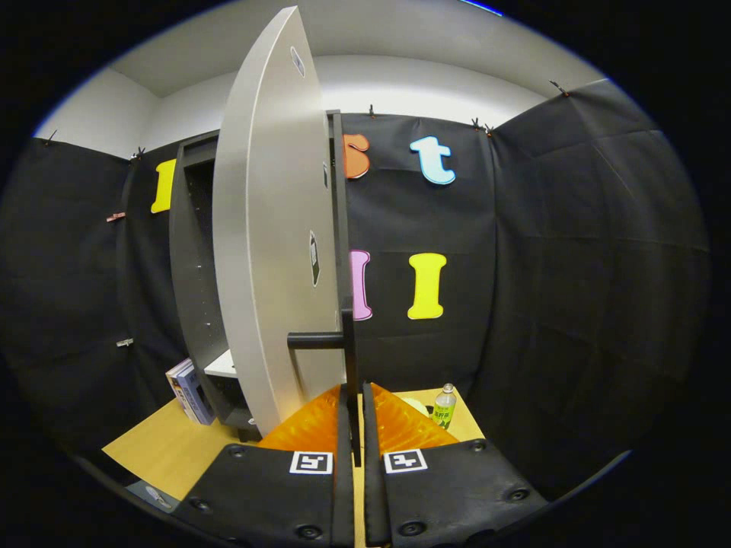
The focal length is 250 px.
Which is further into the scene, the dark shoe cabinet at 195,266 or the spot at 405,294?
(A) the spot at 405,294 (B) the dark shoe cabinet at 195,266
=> (A) the spot at 405,294
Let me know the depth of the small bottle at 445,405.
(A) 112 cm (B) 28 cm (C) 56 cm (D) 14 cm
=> (C) 56 cm
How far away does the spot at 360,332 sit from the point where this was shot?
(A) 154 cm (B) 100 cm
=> (B) 100 cm
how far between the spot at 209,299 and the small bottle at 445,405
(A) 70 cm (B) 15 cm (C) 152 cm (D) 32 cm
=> (A) 70 cm
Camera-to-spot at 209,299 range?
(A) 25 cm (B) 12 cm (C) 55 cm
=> (C) 55 cm
